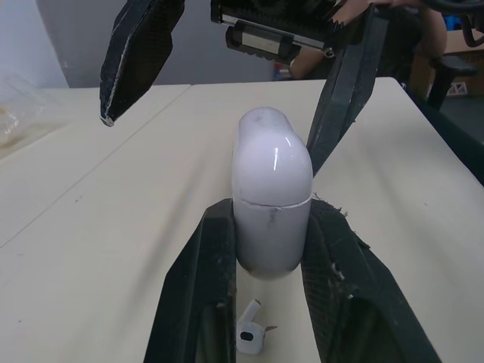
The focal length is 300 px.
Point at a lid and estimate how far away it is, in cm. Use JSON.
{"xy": [266, 147], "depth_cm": 7.2}
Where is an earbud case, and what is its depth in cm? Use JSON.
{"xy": [271, 205], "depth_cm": 7.1}
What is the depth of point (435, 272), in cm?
18.7
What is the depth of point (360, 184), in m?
0.28
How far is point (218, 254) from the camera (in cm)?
6.6
